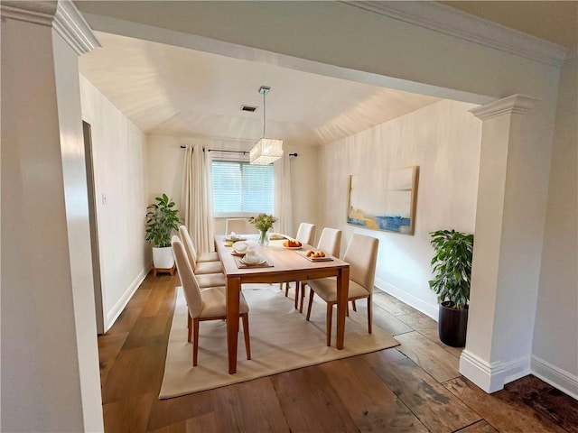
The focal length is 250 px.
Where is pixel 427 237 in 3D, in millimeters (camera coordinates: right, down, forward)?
(1586, 243, 2879)

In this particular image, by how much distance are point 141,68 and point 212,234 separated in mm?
2841

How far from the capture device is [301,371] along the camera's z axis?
1908 millimetres

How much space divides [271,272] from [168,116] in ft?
10.2

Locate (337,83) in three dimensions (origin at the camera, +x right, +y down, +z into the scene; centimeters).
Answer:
(54, -148, 279)

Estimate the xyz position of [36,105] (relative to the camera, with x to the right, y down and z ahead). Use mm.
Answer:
(-872, -382, 870)

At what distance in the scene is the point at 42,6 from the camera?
2.70 ft

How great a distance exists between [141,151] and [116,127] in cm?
106

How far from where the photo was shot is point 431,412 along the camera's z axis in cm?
155

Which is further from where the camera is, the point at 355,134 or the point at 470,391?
the point at 355,134

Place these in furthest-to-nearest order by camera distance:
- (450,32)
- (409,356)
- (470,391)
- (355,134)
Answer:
1. (355,134)
2. (409,356)
3. (470,391)
4. (450,32)

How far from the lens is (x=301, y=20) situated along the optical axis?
1.18 m

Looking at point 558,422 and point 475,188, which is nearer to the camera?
point 558,422

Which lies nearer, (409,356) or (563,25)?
(563,25)

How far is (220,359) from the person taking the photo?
2.01 meters

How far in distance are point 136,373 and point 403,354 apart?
6.93 ft

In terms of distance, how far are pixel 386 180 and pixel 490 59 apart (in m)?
1.93

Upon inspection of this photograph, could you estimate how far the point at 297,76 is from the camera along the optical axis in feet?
8.62

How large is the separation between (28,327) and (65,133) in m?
0.72

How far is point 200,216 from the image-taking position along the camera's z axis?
14.7 ft

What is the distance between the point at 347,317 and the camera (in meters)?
2.73

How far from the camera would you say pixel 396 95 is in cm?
285

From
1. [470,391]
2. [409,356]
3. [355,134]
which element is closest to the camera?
[470,391]
